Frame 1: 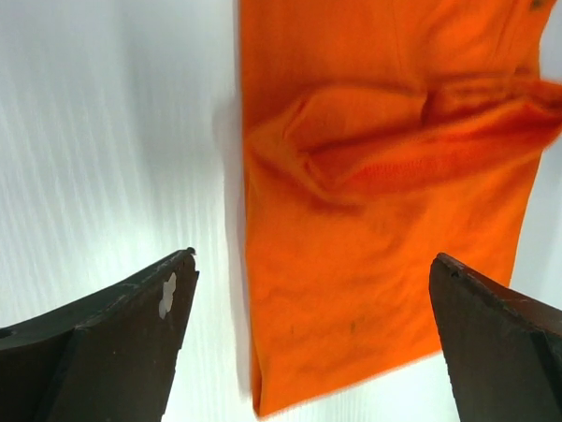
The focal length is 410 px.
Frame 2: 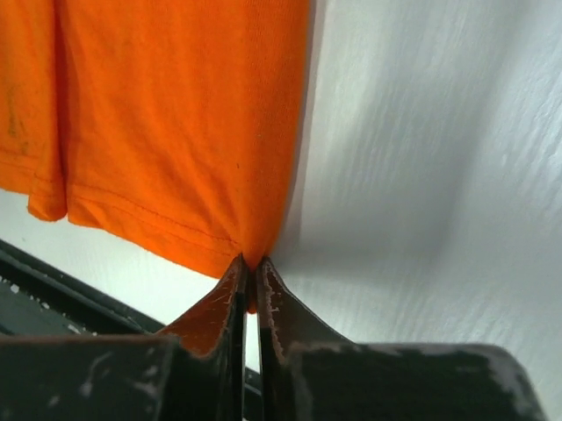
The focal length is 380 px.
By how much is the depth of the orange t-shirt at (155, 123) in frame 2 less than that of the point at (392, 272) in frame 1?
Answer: 11.9 centimetres
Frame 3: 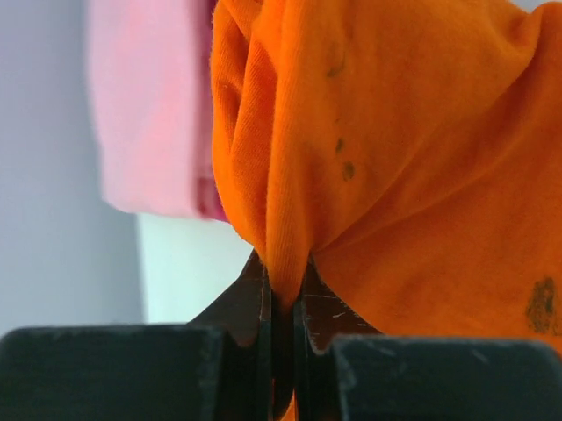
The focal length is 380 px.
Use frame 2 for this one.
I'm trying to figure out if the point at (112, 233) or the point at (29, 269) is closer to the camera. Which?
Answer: the point at (112, 233)
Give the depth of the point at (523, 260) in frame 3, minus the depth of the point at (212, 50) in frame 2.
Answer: 2.1 centimetres
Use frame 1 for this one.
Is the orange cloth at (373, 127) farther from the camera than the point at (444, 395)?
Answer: no
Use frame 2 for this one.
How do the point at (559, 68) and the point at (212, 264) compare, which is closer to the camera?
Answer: the point at (559, 68)
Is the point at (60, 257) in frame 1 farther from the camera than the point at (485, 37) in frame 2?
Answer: yes
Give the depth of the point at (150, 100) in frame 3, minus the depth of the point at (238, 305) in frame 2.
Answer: 16.7 centimetres
